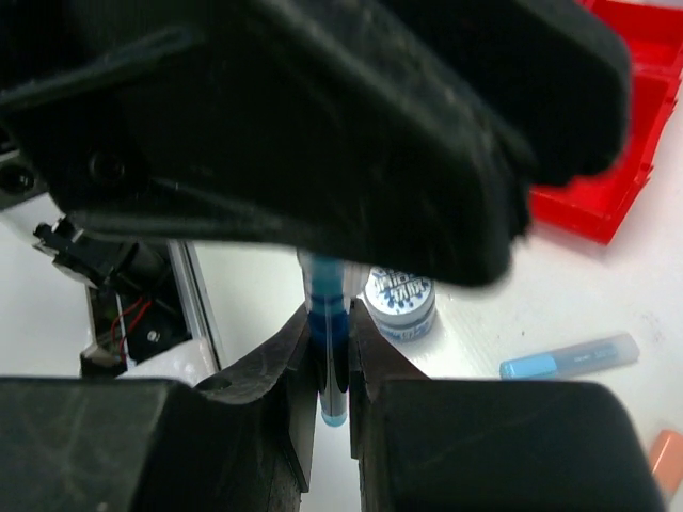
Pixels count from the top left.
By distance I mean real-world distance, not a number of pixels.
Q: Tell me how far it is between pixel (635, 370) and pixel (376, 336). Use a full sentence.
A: The 3D distance between pixel (635, 370) and pixel (376, 336) comes to 14 inches.
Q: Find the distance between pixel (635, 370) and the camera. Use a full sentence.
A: The camera is separated from pixel (635, 370) by 14 inches.
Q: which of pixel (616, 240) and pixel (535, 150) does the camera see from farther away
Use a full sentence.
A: Of pixel (616, 240) and pixel (535, 150), the one with the larger depth is pixel (616, 240).
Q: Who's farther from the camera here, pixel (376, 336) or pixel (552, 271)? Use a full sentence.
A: Comparing pixel (552, 271) and pixel (376, 336), the more distant object is pixel (552, 271).
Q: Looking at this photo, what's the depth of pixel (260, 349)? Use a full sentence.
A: The camera is separated from pixel (260, 349) by 4 inches.
